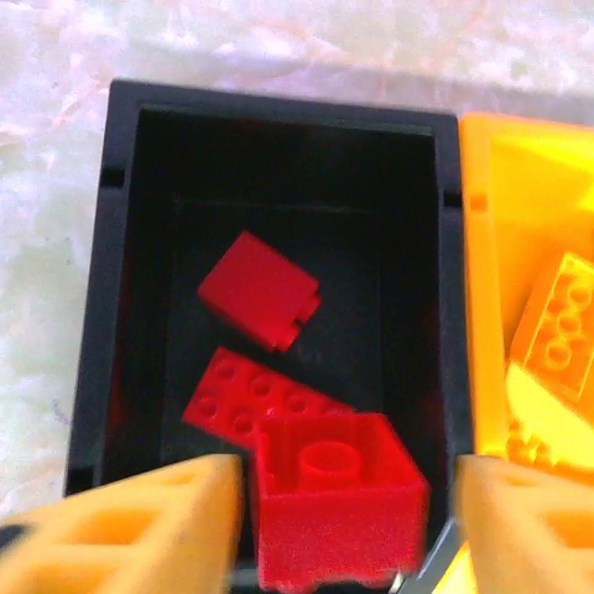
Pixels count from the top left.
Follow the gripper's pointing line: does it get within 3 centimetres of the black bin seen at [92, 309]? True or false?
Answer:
false
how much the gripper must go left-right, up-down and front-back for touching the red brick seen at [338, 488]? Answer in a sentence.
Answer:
For the tool tip to get to the red brick seen at [338, 488], move it 0.2 centimetres to the left, 0.3 centimetres down and 0.7 centimetres back.
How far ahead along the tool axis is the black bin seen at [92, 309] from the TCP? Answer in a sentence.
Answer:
Projected onto the approach axis, the distance from the fingertips to the black bin seen at [92, 309] comes to 5.3 centimetres.
